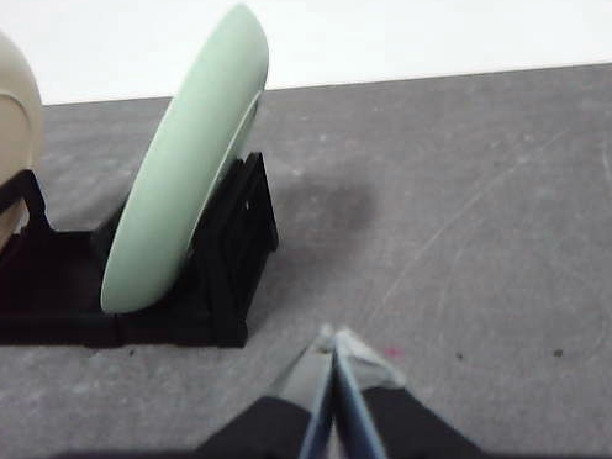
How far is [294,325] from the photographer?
34.9cm

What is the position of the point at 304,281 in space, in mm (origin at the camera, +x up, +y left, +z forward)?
(-37, 1, 387)

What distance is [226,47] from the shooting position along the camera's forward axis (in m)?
0.272

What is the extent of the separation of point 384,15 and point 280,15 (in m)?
0.135

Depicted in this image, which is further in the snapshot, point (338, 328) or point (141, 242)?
point (338, 328)

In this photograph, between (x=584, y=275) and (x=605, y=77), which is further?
(x=605, y=77)

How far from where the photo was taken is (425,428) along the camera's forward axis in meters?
0.085

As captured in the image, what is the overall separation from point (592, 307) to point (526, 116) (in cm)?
31.4

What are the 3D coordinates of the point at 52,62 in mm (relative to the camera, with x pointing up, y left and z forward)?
(237, 358, 815)

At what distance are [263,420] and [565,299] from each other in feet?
0.974

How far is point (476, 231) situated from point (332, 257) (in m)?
0.110

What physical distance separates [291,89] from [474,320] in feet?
1.718

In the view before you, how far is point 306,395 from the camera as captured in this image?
0.096 metres

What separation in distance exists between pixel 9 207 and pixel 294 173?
0.241 meters

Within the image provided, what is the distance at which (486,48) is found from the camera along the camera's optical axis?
28.07 inches

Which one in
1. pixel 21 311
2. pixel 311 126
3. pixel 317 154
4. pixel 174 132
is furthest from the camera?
pixel 311 126

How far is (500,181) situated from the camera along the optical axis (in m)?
0.470

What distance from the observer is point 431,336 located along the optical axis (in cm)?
32.4

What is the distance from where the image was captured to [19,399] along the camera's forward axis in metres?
0.327

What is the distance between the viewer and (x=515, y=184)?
46.2 cm

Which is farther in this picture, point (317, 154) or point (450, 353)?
point (317, 154)

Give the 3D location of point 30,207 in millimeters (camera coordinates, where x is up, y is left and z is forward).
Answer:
(16, 207, 432)

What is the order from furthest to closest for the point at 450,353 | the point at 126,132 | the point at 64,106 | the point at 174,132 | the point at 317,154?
the point at 64,106 → the point at 126,132 → the point at 317,154 → the point at 450,353 → the point at 174,132
